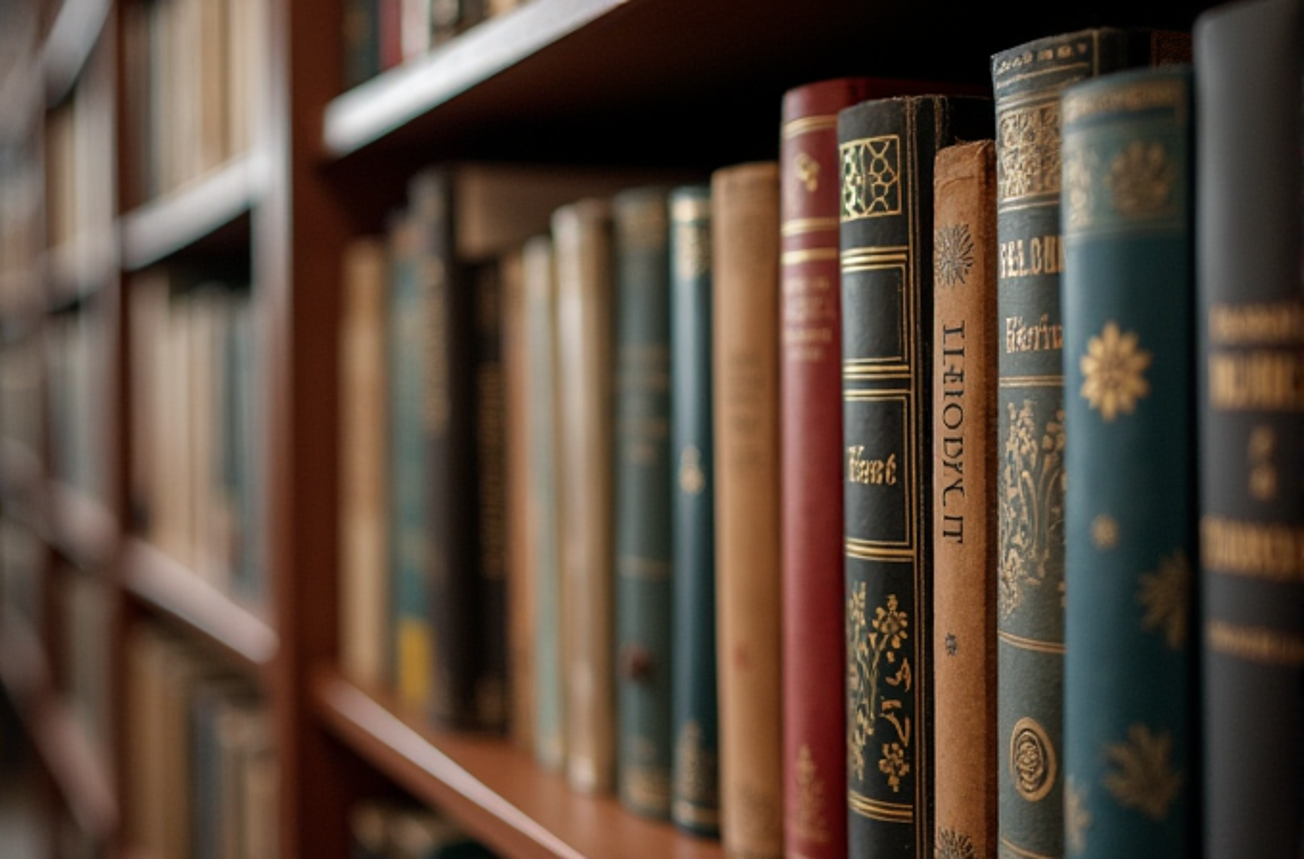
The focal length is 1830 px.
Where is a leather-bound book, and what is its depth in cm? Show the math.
Location: (693, 512)
Endpoints: (693, 190), (693, 829)
Size in pixels = 829 - 190 = 639 px
Actual size ≈ 21.9 cm
Depth = focal length * actual size / size in pixels = 1830 * 21.9 / 639 = 62.7 cm
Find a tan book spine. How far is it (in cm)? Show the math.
Location: (587, 480)
Endpoints: (587, 198), (593, 790)
Size in pixels = sqrt((593 - 587)^2 + (790 - 198)^2) = 592 px
Actual size ≈ 22.1 cm
Depth = focal length * actual size / size in pixels = 1830 * 22.1 / 592 = 68.3 cm
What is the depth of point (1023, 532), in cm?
47.8
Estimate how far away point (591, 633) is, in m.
0.686
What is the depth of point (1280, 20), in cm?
41.6
